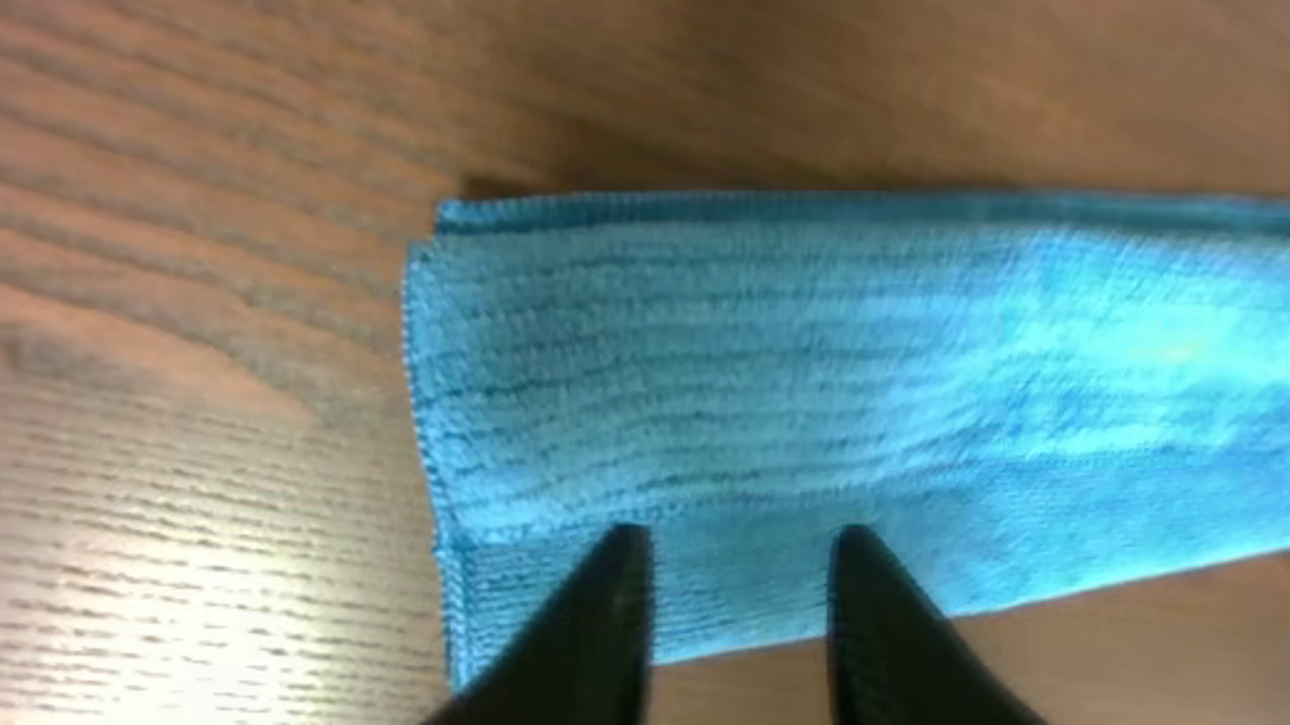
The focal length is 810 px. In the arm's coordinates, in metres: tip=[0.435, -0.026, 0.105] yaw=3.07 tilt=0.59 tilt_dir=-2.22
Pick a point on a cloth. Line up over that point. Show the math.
Cloth: pixel (1043, 379)
Where the gripper would land: (585, 437)
Offset right in the image ~ 0.134 m
Offset up in the image ~ 0.011 m
Image right, in the arm's axes = (cos(yaw), sin(yaw)) = (cos(3.07), sin(3.07)) = (-0.997, 0.072)
Image up, in the arm's axes = (-sin(yaw), cos(yaw)) = (-0.072, -0.997)
Move = offset right * image right + offset up * image up = 0.134 * (-0.997, 0.072) + 0.011 * (-0.072, -0.997) = (-0.134, -0.001) m
New position = tip + move = (0.435, -0.026) + (-0.134, -0.001) = (0.301, -0.027) m
Distance to move = sqrt((-0.134)**2 + (-0.001)**2) = 0.134 m
Lined up to begin with (within 0.02 m)? 0.134 >= 0.02, so no
